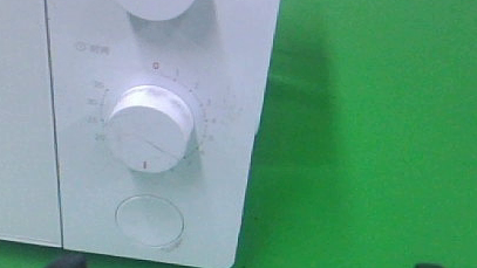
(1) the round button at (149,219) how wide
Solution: about 3.5 centimeters
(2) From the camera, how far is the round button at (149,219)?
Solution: about 30.1 centimeters
